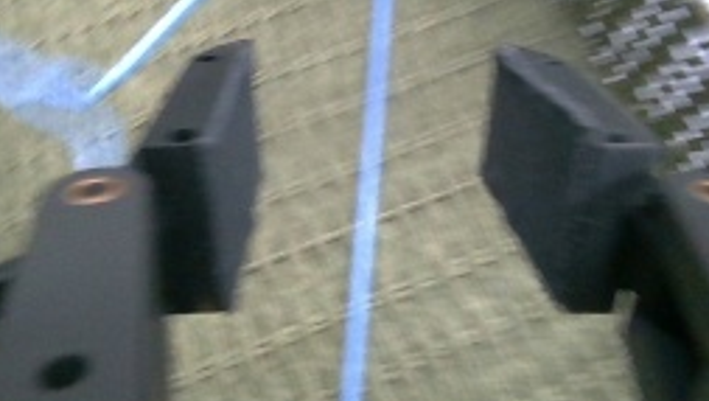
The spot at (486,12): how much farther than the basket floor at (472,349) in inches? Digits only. 2.0
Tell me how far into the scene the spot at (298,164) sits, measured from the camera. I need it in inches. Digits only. 9.0
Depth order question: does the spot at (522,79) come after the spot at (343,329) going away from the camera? No
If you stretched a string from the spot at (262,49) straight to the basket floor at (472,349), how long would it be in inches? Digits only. 5.6
